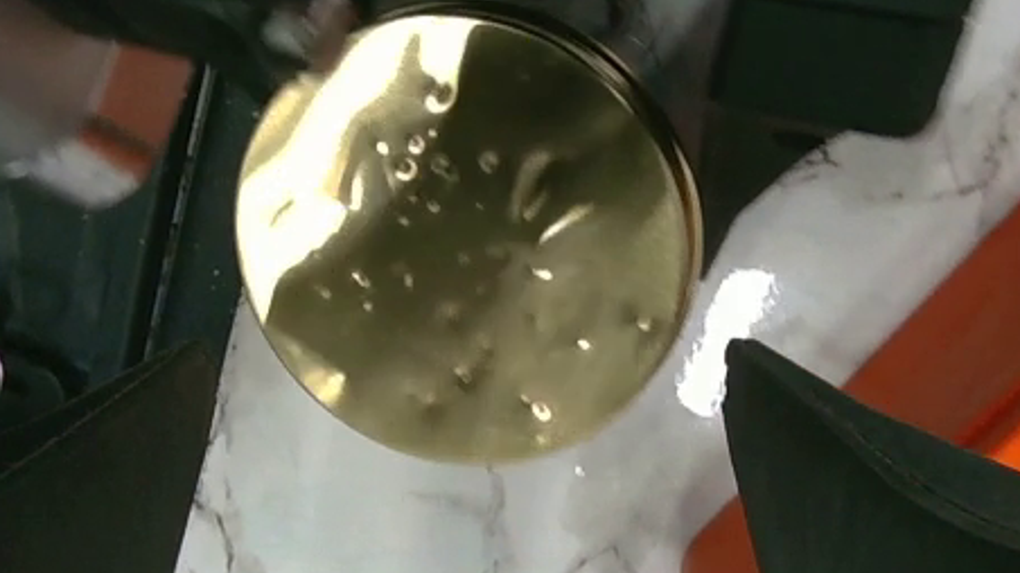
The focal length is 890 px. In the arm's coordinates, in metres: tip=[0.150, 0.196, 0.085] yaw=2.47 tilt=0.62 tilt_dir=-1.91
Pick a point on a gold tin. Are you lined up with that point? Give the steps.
Gold tin: pixel (468, 233)
Going straight down, the gripper lands at: (473, 348)
Gap right in the image ≈ -0.001 m
Gap up in the image ≈ 0.021 m
Image right, in the arm's axes = (cos(yaw), sin(yaw)) = (cos(2.47), sin(2.47)) = (-0.783, 0.622)
Image up, in the arm's axes = (-sin(yaw), cos(yaw)) = (-0.622, -0.783)
Move = gap right × image right + gap up × image up = -0.001 × (-0.783, 0.622) + 0.021 × (-0.622, -0.783) = (-0.012, -0.017) m
Goal = tip + move = (0.150, 0.196) + (-0.012, -0.017) = (0.138, 0.179) m
Distance to move = √((-0.012)² + (-0.017)²) = 0.021 m
Lined up (within 0.02 m)? 0.021 ≥ 0.02, so no
